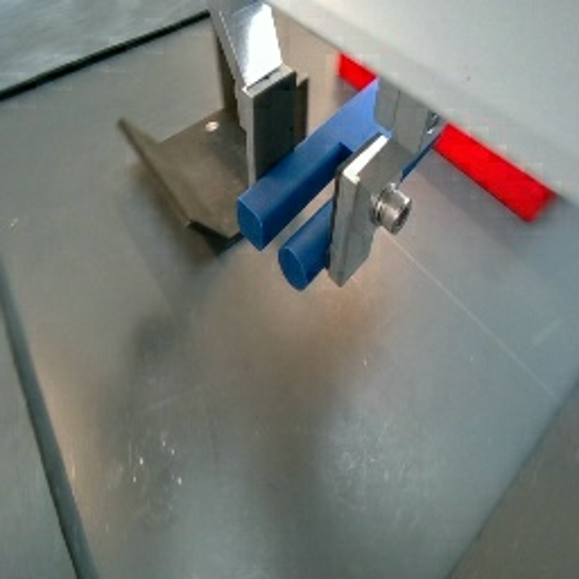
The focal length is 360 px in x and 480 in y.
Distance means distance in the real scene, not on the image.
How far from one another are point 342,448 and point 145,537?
0.109 m

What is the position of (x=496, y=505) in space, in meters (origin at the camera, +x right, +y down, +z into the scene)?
(0.112, 0.084, 0.183)

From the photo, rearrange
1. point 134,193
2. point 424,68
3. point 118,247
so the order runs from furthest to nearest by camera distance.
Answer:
point 134,193, point 118,247, point 424,68

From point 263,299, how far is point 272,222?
0.112 metres

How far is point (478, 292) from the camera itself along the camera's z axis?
24.9cm

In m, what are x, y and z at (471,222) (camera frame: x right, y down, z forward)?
(0.151, -0.041, 0.281)

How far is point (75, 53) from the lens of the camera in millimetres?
401

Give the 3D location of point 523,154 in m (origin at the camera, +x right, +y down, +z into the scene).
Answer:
(0.041, -0.018, 0.060)

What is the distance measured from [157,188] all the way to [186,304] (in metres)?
0.103

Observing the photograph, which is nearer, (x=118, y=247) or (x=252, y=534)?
(x=252, y=534)

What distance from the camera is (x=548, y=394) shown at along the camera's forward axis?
21.2 cm

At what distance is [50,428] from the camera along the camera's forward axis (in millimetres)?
206

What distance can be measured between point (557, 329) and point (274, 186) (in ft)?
0.699

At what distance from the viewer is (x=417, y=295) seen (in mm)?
248

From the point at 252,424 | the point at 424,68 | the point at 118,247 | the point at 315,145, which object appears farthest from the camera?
the point at 118,247

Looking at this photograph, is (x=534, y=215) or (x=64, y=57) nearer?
(x=534, y=215)

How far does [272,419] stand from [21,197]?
267mm

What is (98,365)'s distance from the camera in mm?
225

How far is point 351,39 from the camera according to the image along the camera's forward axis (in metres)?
0.078

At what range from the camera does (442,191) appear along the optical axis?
0.300 m

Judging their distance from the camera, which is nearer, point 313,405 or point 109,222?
point 313,405

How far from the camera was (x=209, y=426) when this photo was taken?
206 mm

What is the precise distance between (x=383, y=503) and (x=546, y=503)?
0.074 metres
